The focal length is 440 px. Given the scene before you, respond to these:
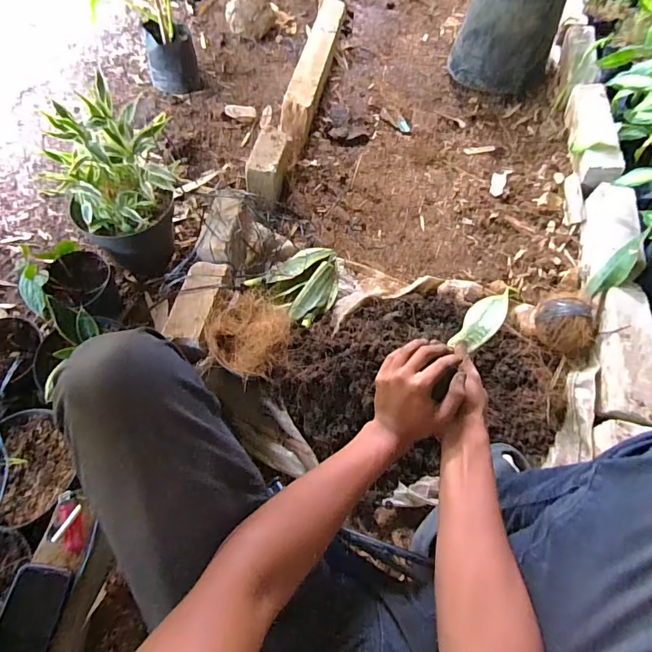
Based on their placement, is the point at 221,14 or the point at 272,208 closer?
the point at 272,208

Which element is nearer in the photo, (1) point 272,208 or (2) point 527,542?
(2) point 527,542

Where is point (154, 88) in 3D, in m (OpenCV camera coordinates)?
(-0.572, -0.790, 1.382)

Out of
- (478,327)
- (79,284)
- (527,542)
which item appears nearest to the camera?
(527,542)

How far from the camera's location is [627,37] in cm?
157.7

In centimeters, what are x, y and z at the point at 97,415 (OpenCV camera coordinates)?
(-19.0, 7.3, 35.4)

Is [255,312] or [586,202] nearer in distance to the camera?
[255,312]

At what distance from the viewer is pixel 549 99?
4.785 ft

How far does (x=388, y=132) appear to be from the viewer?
136.2 centimetres

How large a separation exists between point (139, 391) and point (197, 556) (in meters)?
0.158

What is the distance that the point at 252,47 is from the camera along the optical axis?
1561 millimetres

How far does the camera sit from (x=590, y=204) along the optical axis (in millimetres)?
1095

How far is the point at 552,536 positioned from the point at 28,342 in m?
0.911

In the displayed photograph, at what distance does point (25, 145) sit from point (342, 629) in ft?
4.737

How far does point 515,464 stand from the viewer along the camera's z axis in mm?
835

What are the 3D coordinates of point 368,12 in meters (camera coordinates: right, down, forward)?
(0.165, -1.263, 1.708)

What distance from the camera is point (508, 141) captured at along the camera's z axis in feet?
4.536

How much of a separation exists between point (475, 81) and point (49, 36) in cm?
149.2

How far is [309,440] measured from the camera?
830 mm

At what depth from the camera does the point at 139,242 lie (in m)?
1.002

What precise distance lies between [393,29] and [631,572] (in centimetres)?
185.2

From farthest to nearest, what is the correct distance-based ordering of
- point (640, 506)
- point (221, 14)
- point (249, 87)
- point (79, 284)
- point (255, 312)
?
point (221, 14)
point (249, 87)
point (79, 284)
point (255, 312)
point (640, 506)

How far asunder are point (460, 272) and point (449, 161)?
0.432 meters
